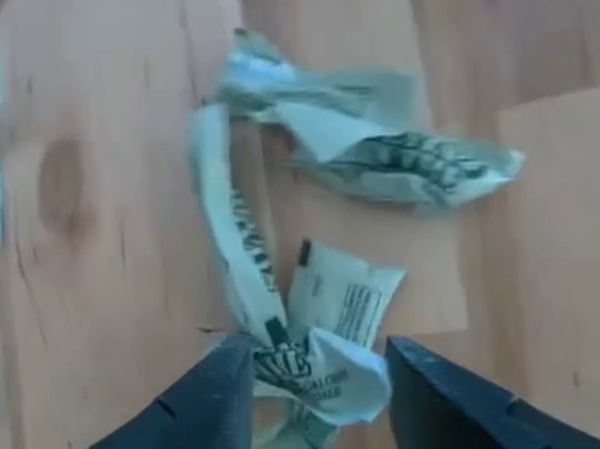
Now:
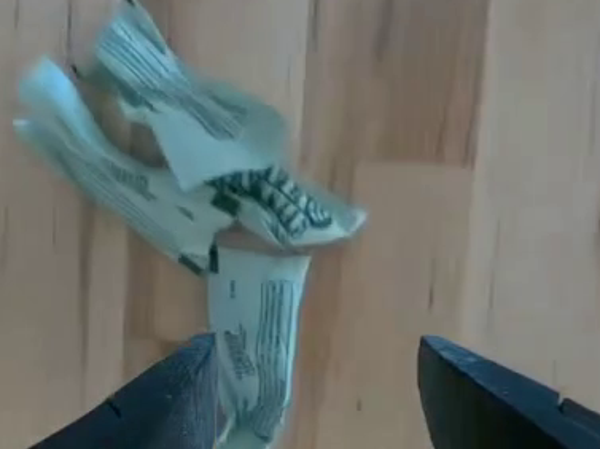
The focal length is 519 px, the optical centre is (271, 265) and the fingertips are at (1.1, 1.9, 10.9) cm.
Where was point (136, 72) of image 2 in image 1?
[258, 83]
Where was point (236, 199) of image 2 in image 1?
[377, 175]
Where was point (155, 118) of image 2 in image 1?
[284, 112]
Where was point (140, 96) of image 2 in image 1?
[266, 100]
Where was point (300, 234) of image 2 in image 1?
[454, 188]
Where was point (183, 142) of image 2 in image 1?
[316, 126]
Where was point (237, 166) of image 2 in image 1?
[372, 134]
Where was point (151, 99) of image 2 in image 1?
[277, 101]
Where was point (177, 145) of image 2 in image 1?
[311, 129]
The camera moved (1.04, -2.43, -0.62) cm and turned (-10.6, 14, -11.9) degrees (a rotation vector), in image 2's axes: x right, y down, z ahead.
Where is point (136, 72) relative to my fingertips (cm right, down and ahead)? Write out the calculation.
In image 1: (258, 83)
Lens distortion: small
Corrected for the turn = (258, 83) rotated by (10.6, -14, 11.9) degrees = (175, -53)
Shift in y = -53 - 72 = -125 px
Pixels from centre = -53 - 265 = -318 px
Depth = (focal length * move down - pixels from centre * move ahead) / shift = (519 * (-2.43) - (-318) * (-0.62)) / (-125) = (-1261.17 - 197.16) / (-125) = -1458.33 / (-125) = 11.7 cm
Right of the camera = (x - centre x) * depth / focal length = (136 - 271) * 11.7 / 519 = -3.0 cm
Down from the camera = (y - centre y) * depth / focal length = (72 - 265) * 11.7 / 519 = -4.4 cm
Offset = (right, down, depth) - fingertips = (-3.0, -4.4, 11.7) - (1.1, 1.9, 10.9) = (-4.1, -6.3, 0.8) cm
If I closed now, would that point be between the fingertips? no
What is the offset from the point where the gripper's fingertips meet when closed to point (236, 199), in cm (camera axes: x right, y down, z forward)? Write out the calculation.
In image 1: (377, 175)
Lens distortion: small
Corrected for the turn = (377, 175) rotated by (10.6, -14, 11.9) degrees = (278, 87)
Shift in y = 87 - 199 = -112 px
Pixels from centre = 87 - 265 = -178 px
Depth = (focal length * move down - pixels from centre * move ahead) / shift = (519 * (-2.43) - (-178) * (-0.62)) / (-112) = (-1261.17 - 110.36) / (-112) = -1371.53 / (-112) = 12.2 cm
Right of the camera = (x - centre x) * depth / focal length = (236 - 271) * 12.2 / 519 = -0.8 cm
Down from the camera = (y - centre y) * depth / focal length = (199 - 265) * 12.2 / 519 = -1.6 cm
Offset = (right, down, depth) - fingertips = (-0.8, -1.6, 12.2) - (1.1, 1.9, 10.9) = (-1.9, -3.5, 1.3) cm
If I closed now, would that point be between the fingertips? no
